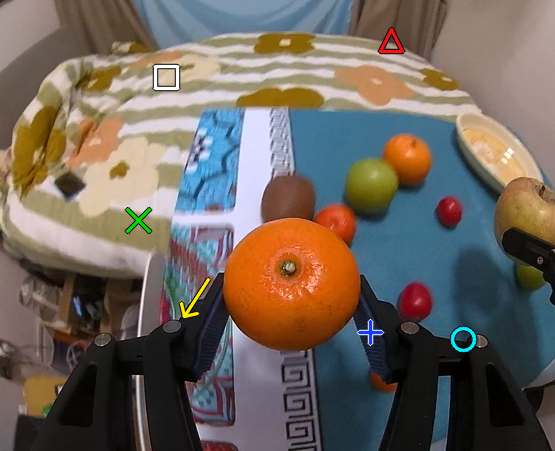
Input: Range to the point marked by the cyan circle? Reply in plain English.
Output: Approximately 170 mm.
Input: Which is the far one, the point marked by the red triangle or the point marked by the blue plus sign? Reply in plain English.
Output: It's the point marked by the red triangle.
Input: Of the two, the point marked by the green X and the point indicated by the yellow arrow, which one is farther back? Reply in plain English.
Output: The point marked by the green X is farther.
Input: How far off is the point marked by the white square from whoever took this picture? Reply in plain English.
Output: Depth: 739 mm.
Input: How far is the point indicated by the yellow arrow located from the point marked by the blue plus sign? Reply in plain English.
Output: Around 68 mm, point to point.
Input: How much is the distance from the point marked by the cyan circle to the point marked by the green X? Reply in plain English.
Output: Around 553 mm, point to point.
